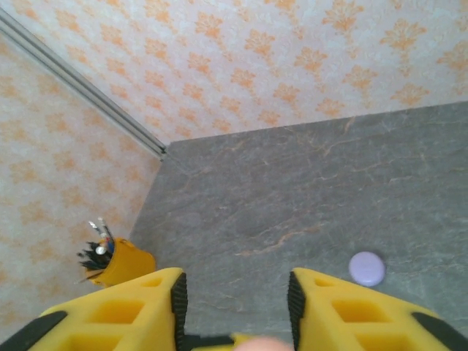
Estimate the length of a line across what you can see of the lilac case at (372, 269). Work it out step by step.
Real span ≈ 5.0 cm
Opposite edges: (349, 269), (385, 269)
Span in the image = 385 − 349 = 36 px
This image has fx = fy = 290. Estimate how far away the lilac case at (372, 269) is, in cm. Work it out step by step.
Depth = focal length × real span ÷ span in the image = 290 × 5.0 ÷ 36 = 40.3 cm
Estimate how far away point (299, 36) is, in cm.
47.1
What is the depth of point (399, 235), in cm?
43.2
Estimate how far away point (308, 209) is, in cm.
53.7
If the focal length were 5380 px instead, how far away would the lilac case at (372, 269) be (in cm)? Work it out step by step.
Depth = focal length × real span ÷ span in the image = 5380 × 5.0 ÷ 36 = 747.2 cm
